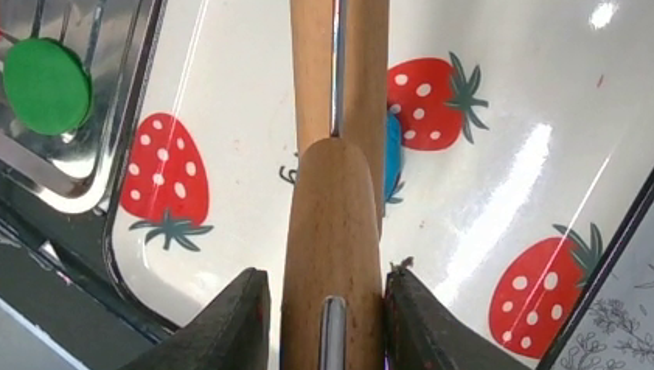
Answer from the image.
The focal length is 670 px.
[request] For this image, determine the depth of the spot at (168, 122). Measure in centimeters.
[reply] Estimated at 40.0 cm.
[request] Need the farther of the spot at (361, 53) and the spot at (252, 210) from the camera.
[reply] The spot at (252, 210), it's more distant.
[request] Between the spot at (168, 122) and the spot at (361, 53), what's the distance in centimeters?
[reply] 22.6 cm or so.
[request] Which is closer: the spot at (193, 129), the spot at (516, 342)?
[reply] The closer one is the spot at (516, 342).
[request] whats closer to the camera the spot at (313, 159) or the spot at (409, 69)
[reply] It looks like the spot at (313, 159) is nearer.
[request] In the actual world, the spot at (313, 159) is how far from the spot at (252, 210) in centimeters?
[reply] Roughly 21.2 cm.
